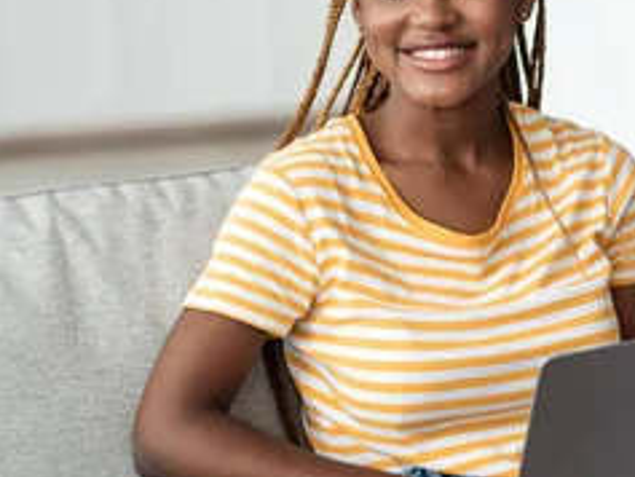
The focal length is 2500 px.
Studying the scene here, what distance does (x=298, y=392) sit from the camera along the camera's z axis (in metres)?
2.23

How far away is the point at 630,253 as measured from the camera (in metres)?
2.27

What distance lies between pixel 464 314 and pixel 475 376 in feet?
0.18

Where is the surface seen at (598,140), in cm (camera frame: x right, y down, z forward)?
(26, -9, 228)

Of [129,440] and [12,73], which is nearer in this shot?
[129,440]

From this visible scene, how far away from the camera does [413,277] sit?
214cm

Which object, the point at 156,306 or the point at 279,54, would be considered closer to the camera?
the point at 156,306

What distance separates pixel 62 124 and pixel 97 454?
15.8ft

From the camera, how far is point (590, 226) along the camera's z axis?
2232mm

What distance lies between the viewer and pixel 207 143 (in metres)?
7.07

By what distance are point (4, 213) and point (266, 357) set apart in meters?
0.27

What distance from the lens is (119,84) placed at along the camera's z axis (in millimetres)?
6975

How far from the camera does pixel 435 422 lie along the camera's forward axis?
6.96ft

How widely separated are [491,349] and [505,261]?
0.32 ft

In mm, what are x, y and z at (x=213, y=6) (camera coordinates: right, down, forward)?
(-294, -651, 7029)

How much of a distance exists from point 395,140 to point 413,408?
259mm

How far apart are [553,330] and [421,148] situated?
205mm

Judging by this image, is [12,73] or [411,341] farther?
[12,73]

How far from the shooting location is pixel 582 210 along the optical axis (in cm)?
224

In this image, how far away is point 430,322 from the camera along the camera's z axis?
2111mm

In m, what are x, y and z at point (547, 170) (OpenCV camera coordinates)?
(0.21, -0.06, 2.26)
